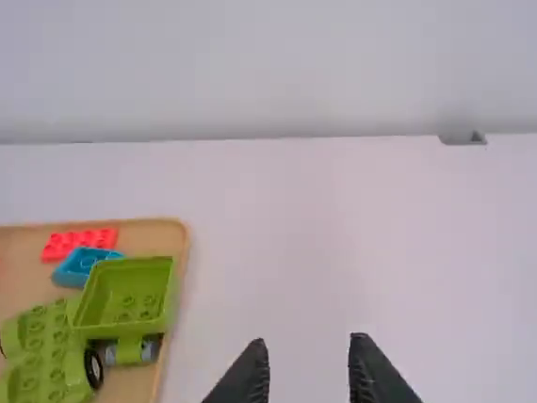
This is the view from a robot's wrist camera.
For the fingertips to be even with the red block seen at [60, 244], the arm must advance 24.4 cm.
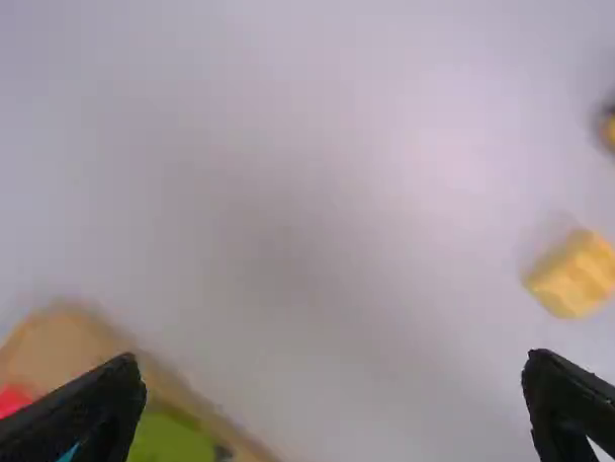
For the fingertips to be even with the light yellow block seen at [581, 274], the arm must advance 13.5 cm.
